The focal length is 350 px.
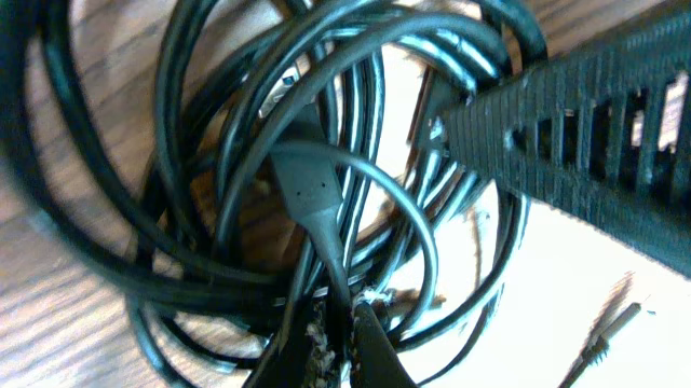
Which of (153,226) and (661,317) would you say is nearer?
(153,226)

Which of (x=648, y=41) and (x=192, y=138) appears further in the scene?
(x=192, y=138)

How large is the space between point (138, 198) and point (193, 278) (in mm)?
24

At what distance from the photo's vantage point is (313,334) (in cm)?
7.1

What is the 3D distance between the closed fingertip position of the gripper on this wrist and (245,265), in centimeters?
3.0

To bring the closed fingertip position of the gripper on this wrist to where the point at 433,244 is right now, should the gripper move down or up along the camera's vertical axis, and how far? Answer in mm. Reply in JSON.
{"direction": "up", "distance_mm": 20}

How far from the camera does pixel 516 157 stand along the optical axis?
0.260 feet

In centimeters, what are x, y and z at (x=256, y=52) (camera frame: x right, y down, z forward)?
(-2.0, -3.2, 7.7)

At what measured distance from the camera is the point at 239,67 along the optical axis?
0.254 feet

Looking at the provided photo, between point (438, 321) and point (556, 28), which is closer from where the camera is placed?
point (556, 28)

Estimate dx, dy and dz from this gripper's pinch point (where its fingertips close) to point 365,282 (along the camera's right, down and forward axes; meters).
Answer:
(0.007, -0.007, 0.011)

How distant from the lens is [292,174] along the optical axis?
3.19 inches

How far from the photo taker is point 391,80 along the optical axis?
9.0 cm

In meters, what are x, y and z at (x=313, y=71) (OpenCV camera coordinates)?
(-0.007, -0.026, 0.074)

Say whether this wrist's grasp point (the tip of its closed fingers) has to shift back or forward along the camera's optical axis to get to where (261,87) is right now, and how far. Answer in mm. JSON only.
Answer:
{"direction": "back", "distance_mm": 21}

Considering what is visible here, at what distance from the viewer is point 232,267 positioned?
0.288 feet

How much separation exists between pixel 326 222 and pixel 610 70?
63mm

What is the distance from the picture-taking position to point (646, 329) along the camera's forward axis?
16.5cm

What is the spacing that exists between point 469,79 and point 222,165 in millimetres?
62

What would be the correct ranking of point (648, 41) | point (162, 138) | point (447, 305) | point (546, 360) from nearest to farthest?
point (648, 41), point (162, 138), point (447, 305), point (546, 360)

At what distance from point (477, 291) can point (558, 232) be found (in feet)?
0.128

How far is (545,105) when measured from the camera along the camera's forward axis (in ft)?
0.232

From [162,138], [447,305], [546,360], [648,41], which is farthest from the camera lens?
[546,360]

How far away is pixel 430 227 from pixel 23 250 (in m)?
0.101

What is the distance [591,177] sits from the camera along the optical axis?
0.229ft

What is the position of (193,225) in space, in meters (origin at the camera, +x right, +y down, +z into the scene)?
(-0.037, 0.008, 0.085)

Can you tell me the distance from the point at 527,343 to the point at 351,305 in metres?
0.102
